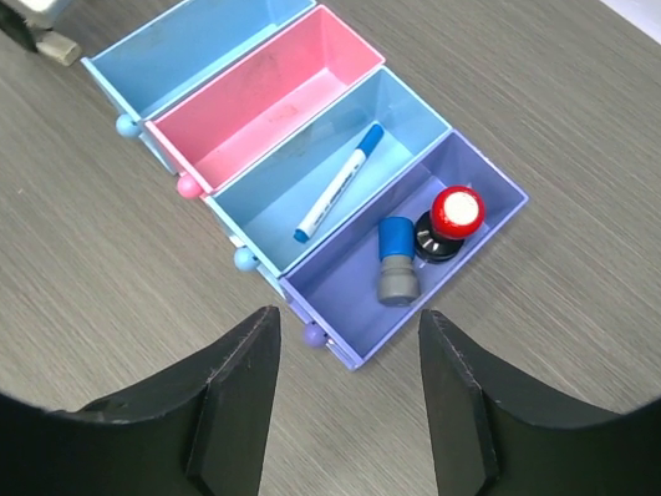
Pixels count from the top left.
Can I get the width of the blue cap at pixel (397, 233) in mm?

~26mm

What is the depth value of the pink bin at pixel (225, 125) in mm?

~402mm

